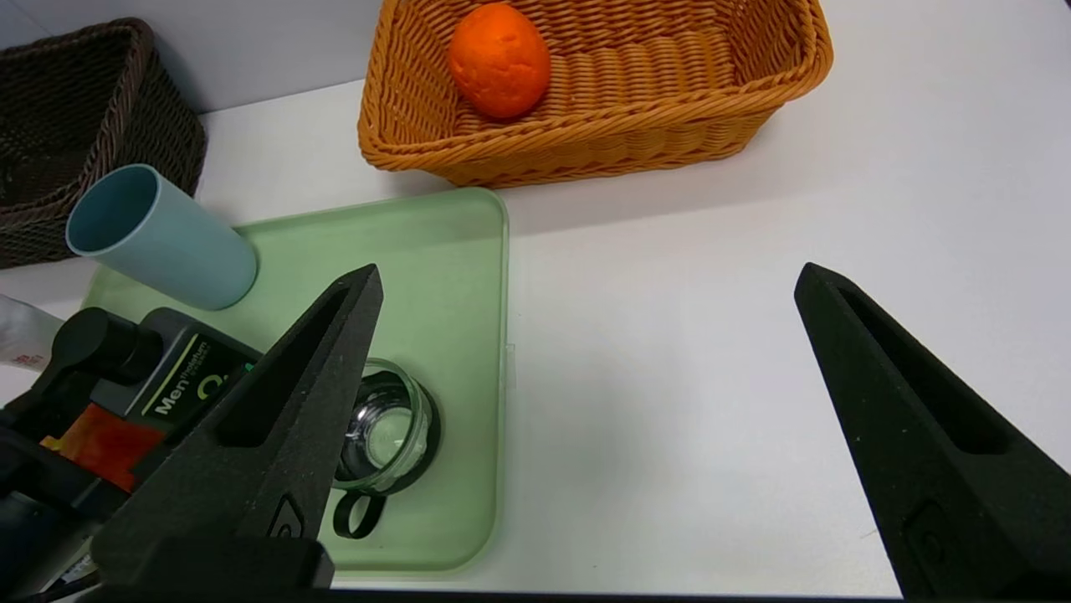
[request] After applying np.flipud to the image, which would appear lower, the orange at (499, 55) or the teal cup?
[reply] The orange.
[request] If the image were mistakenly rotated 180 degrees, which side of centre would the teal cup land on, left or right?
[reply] Right.
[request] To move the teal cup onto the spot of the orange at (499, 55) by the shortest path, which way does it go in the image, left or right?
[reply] Right.
